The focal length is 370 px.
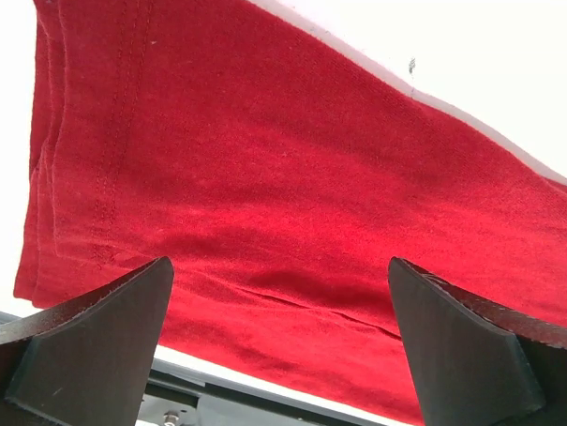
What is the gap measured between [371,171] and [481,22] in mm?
60

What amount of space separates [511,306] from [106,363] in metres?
0.198

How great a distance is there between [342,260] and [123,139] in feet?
0.374

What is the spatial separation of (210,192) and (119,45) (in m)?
0.065

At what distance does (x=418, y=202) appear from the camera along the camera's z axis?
15.8 centimetres

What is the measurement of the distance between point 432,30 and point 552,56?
0.039m

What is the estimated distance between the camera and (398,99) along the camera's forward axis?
0.423 feet

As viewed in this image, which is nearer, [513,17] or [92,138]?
[513,17]

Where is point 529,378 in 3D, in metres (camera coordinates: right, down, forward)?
(0.043, 0.029, 0.063)

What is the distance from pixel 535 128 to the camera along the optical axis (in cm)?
13.3

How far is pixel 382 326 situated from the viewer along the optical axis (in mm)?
205

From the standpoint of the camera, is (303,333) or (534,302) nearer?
(534,302)

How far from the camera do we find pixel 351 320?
0.672 ft

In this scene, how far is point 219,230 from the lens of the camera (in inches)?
6.95

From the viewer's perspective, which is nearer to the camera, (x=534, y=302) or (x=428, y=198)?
(x=428, y=198)

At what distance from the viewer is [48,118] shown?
148mm

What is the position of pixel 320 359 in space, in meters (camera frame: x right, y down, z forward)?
(0.025, 0.101, 0.250)

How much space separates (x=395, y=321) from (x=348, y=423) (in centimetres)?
20.9

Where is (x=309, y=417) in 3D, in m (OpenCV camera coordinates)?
(0.025, 0.194, 0.343)

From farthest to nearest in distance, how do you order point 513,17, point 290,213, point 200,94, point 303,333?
point 303,333, point 290,213, point 200,94, point 513,17

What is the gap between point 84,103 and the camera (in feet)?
0.460

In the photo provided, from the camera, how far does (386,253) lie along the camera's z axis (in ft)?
0.588

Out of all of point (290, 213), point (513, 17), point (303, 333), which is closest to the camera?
point (513, 17)
